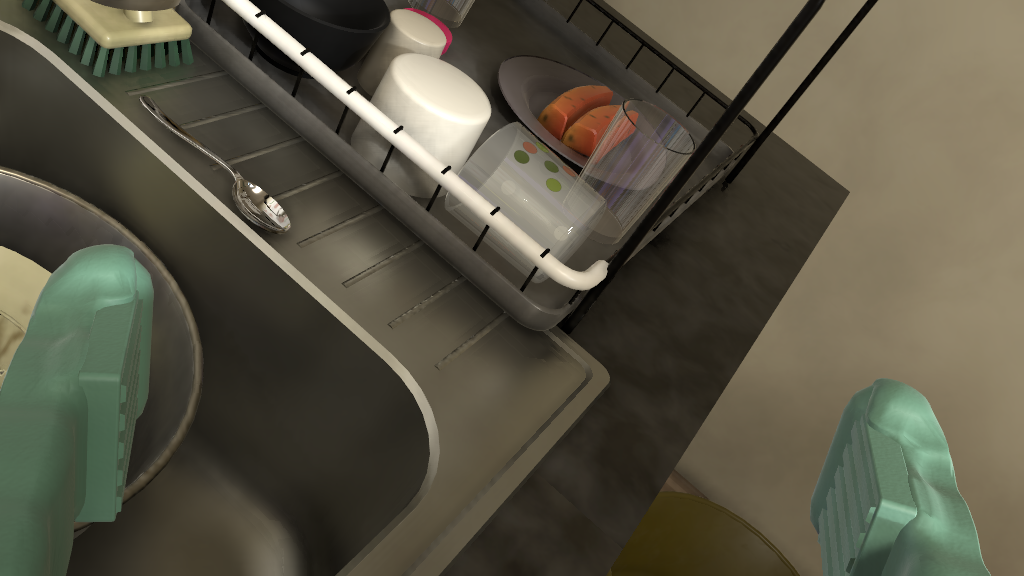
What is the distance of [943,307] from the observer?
160.0 cm

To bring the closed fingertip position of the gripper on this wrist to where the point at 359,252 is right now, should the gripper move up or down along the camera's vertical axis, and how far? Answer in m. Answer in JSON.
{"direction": "up", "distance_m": 0.041}

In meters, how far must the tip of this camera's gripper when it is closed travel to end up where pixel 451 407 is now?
0.368

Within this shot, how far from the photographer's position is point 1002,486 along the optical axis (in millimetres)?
1659

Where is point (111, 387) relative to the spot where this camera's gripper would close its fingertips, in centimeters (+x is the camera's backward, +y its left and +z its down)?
(4.4, 5.3, -0.5)

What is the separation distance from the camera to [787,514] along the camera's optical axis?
1.878 metres

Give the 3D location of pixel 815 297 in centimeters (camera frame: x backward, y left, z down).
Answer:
(-169.8, -54.7, 1.7)

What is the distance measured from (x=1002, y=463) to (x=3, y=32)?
64.83 inches

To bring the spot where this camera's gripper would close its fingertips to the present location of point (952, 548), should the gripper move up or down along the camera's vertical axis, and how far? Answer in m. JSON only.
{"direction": "down", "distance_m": 0.019}

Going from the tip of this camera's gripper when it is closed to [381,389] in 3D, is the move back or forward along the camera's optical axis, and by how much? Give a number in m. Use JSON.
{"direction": "forward", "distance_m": 0.377}

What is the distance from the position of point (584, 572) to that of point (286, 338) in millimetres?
226

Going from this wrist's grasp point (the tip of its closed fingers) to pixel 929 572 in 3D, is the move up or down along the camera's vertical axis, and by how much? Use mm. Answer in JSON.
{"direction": "down", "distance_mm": 20}

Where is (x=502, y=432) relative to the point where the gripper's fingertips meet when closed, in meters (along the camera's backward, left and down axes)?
(-0.370, 0.003, 0.065)

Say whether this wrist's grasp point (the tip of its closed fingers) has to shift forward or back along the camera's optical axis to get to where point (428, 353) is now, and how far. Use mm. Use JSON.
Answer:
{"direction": "forward", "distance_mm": 387}

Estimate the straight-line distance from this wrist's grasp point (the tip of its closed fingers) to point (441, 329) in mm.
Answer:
411

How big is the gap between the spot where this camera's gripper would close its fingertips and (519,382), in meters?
0.411

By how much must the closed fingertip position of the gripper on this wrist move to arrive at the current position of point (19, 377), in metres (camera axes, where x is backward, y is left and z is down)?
(0.047, 0.065, -0.007)

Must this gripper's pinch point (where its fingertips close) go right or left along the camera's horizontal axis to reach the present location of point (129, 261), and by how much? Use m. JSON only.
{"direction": "left", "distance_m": 0.061}

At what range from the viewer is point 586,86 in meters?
0.880

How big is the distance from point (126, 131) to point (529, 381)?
293 millimetres
